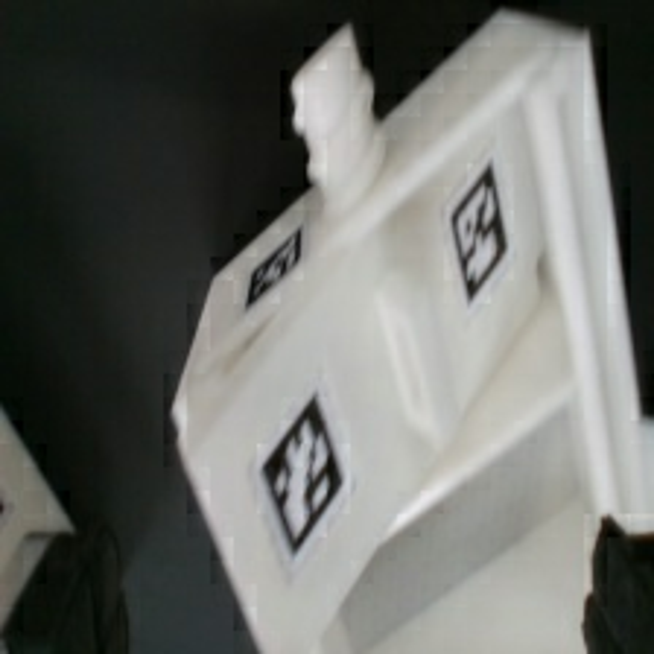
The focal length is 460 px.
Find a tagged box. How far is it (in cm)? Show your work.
Location: (366, 351)
Endpoints: (186, 371), (629, 321)
Size in the image = sqrt((629 - 186)^2 + (371 - 321)^2) = 446 px
Real size: about 13.2 cm
Depth = focal length * real size / size in the image = 460 * 13.2 / 446 = 13.6 cm
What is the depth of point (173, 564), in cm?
21.5
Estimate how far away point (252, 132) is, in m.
0.173
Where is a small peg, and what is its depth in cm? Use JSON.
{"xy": [337, 112], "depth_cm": 13.5}
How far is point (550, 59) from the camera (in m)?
0.121
